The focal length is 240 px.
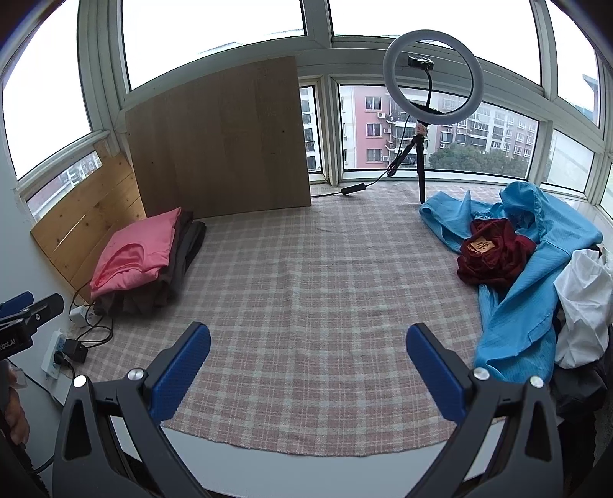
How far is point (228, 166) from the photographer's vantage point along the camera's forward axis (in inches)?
22.59

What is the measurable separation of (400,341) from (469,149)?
74.0 centimetres

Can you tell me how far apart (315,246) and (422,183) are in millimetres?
350

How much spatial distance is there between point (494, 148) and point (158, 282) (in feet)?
3.614

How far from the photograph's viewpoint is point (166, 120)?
1.640 ft

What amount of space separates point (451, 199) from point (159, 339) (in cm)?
80.2

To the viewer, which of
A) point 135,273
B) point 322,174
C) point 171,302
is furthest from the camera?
point 322,174

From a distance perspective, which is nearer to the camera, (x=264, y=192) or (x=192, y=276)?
(x=192, y=276)

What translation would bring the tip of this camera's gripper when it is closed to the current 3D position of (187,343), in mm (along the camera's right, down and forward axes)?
(-52, 1, -42)

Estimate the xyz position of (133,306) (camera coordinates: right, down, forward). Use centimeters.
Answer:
(-34.8, 10.3, 37.0)

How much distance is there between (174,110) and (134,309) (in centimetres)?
52.7

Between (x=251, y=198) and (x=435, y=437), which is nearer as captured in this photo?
(x=435, y=437)

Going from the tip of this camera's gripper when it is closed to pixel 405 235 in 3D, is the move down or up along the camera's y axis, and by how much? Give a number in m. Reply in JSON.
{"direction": "up", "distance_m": 0.080}

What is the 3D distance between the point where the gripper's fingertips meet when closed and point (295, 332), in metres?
0.233

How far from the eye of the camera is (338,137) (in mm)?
615

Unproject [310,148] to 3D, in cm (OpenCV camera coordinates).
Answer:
(0.9, -32.8, 67.5)

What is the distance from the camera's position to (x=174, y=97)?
1.530ft

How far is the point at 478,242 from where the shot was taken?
395mm

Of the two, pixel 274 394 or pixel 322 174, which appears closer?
pixel 274 394

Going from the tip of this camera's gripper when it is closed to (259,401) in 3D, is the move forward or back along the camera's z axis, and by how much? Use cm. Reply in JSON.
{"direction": "forward", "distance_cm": 14.2}

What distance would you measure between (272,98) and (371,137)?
1.082 ft

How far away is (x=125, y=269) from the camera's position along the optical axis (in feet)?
1.296

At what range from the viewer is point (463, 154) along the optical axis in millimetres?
649

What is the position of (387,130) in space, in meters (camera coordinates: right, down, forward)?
(0.246, -0.385, 0.629)

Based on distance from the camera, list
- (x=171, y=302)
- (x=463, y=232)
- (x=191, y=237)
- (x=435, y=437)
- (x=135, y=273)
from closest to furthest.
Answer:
(x=435, y=437) → (x=135, y=273) → (x=171, y=302) → (x=463, y=232) → (x=191, y=237)

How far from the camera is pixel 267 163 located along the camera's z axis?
569mm

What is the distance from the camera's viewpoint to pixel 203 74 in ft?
1.502
